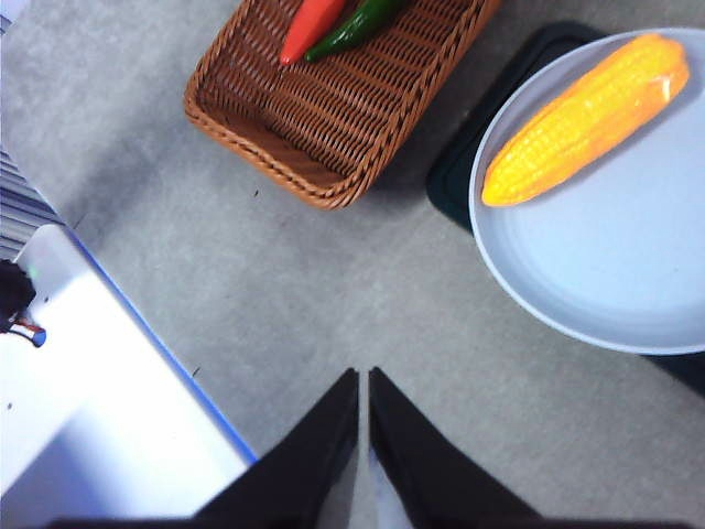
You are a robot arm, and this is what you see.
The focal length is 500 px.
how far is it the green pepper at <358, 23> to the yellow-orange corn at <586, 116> Around 19.6 cm
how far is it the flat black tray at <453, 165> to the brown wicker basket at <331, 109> Around 11.6 cm
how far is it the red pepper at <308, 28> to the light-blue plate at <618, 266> Around 29.4 cm
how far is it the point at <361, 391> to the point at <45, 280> Around 36.3 cm
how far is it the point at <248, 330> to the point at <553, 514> Around 24.8 cm
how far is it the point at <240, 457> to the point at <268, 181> Around 22.3 cm
